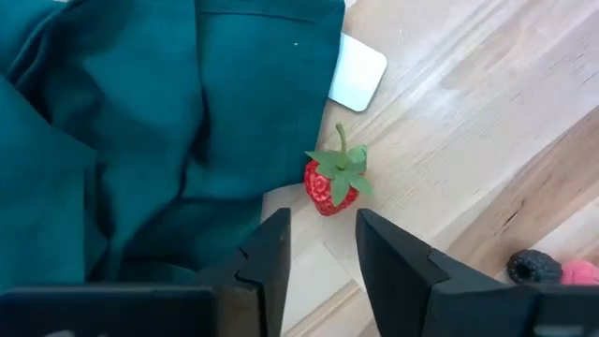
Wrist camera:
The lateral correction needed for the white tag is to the right.
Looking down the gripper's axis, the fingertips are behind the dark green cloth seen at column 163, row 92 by 6.9 cm.
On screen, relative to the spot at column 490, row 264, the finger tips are higher.
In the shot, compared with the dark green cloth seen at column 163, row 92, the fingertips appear lower.
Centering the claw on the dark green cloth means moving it 8.5 cm left and 4.0 cm up.
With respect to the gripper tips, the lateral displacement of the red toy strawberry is 0.6 cm right.
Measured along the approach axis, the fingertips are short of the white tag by 8.7 cm.
